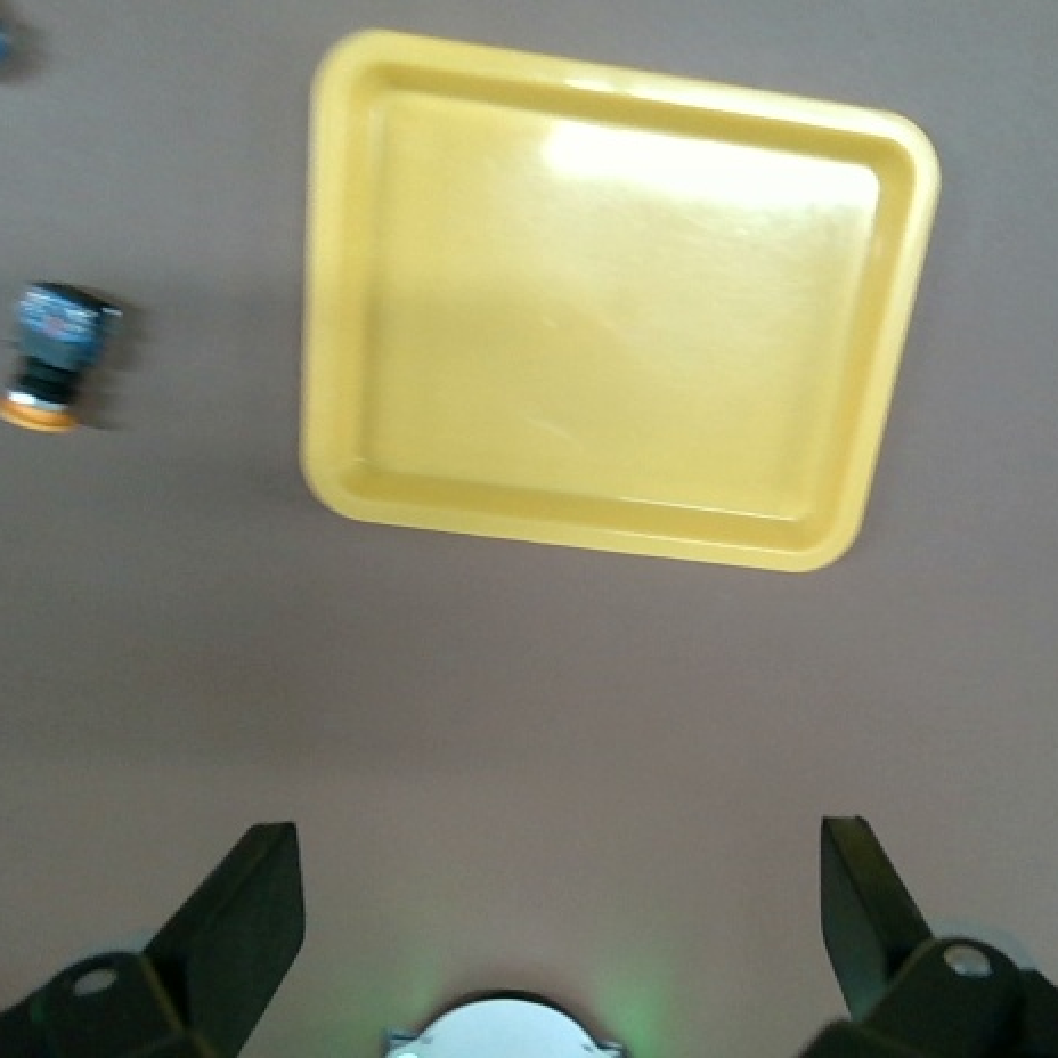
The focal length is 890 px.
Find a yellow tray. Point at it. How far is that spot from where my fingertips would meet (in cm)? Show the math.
Where the fingertips would meet: at (562, 835), depth: about 16.4 cm
Yellow tray: at (612, 295), depth: about 51.4 cm
Forward = object depth - fingertip depth = 51.4 - 16.4 = 35.0 cm
Right of the fingertips: about 0.6 cm
Down from the fingertips: about -18.7 cm
Distance = sqrt(forward^2 + right^2 + down^2) = sqrt(35.0^2 + 0.6^2 + (-18.7)^2) = 39.7 cm
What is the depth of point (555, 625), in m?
0.580
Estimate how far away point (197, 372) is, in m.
0.523
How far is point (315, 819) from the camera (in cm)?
62.2
